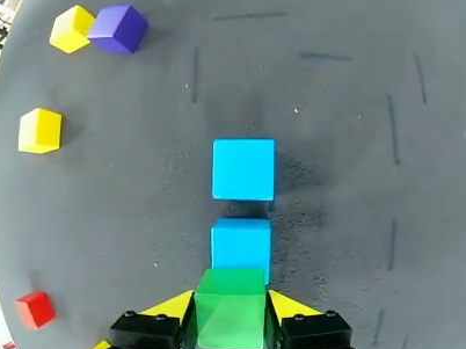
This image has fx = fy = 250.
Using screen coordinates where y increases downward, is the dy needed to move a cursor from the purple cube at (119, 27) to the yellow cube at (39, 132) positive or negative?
positive
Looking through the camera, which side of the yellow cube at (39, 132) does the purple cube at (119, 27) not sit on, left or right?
left
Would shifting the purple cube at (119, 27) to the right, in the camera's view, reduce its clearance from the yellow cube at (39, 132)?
no
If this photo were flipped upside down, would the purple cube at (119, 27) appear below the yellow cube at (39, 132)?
yes
